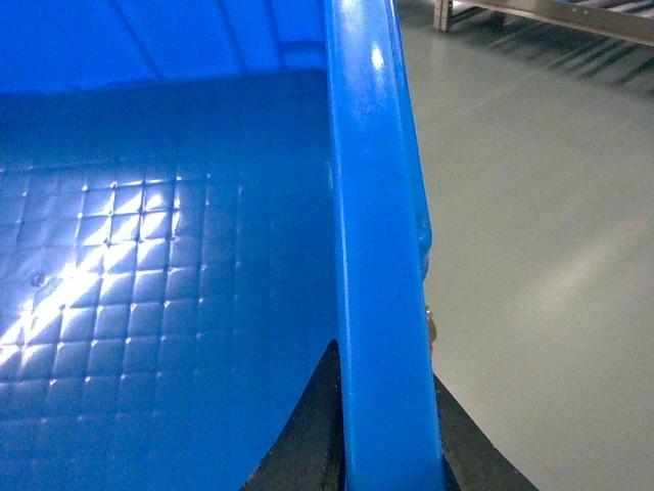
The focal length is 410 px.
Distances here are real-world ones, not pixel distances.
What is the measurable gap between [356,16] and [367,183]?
44mm

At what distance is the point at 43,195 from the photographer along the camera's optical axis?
0.907 ft

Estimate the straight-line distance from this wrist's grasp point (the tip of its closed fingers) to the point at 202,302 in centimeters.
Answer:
16.3

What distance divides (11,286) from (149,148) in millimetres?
123

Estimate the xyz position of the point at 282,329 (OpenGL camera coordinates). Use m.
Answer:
(-0.029, -0.043, -0.229)

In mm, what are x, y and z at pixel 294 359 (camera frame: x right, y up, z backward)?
(-22, -58, -222)

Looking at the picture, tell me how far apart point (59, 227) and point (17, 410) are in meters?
0.112

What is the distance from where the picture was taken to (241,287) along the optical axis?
0.785 feet

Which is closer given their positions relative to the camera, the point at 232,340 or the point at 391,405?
the point at 391,405

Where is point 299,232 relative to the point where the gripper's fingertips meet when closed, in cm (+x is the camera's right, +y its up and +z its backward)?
(-3.0, 3.6, -14.7)

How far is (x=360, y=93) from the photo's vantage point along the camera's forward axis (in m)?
0.086

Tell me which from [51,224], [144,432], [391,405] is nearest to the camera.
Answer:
[391,405]

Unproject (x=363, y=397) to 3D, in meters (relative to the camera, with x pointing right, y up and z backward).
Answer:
(0.005, -0.023, -0.067)

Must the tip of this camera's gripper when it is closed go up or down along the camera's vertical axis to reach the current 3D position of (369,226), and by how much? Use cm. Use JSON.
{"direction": "up", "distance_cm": 2.8}

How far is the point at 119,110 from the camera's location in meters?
0.292

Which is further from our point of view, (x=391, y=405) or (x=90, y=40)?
(x=90, y=40)

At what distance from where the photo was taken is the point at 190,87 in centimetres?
29.0

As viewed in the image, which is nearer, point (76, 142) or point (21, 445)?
point (21, 445)

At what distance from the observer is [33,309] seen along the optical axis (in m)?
0.249

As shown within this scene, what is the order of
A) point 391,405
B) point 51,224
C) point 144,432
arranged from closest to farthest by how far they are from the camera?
point 391,405 < point 144,432 < point 51,224

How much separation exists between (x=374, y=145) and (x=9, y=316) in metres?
0.273

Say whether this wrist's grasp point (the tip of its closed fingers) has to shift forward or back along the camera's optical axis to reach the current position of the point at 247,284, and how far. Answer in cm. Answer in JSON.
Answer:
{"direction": "forward", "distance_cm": 13.9}

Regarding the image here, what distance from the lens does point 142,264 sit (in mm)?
252

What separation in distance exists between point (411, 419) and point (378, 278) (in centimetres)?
2.4

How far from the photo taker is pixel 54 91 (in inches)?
11.83

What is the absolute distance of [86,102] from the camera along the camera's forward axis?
0.296 metres

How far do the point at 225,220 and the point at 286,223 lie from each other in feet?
0.128
